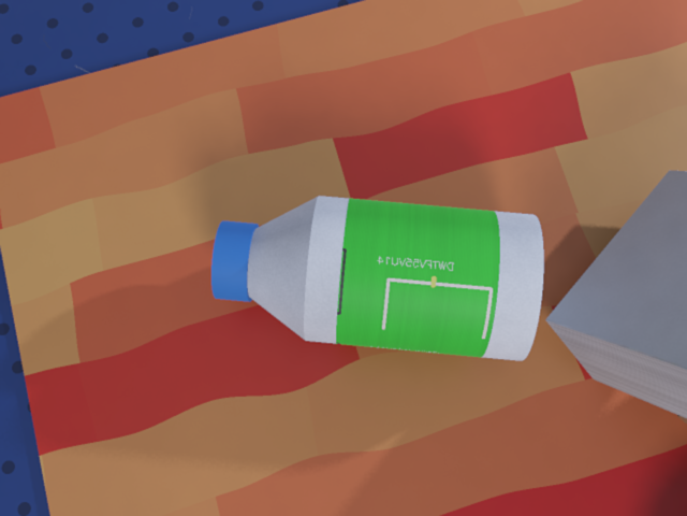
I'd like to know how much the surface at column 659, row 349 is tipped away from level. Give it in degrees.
55 degrees.
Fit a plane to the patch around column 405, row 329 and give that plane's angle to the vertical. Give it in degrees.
34 degrees.
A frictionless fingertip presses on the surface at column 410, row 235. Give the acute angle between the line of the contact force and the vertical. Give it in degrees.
18 degrees.
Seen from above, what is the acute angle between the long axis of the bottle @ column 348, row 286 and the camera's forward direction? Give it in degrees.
82 degrees.
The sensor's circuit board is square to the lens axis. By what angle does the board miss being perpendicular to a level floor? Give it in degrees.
75 degrees.
